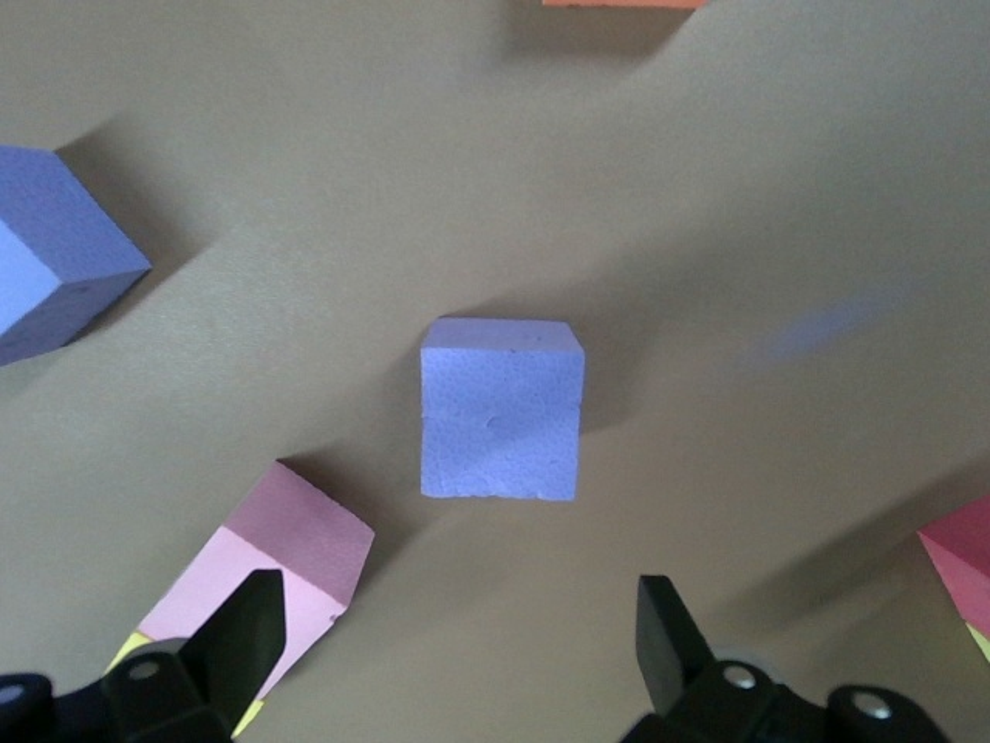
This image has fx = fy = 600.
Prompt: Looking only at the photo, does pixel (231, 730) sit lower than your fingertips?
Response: Yes.

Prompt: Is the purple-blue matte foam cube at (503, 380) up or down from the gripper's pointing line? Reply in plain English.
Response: In the gripper's frame, pointing straight at the purple-blue matte foam cube at (503, 380) requires the gripper to move up.

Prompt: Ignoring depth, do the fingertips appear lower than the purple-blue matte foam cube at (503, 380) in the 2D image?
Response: Yes.

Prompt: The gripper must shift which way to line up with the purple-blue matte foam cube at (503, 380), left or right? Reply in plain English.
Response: The side of the gripper that the purple-blue matte foam cube at (503, 380) is on is the right.

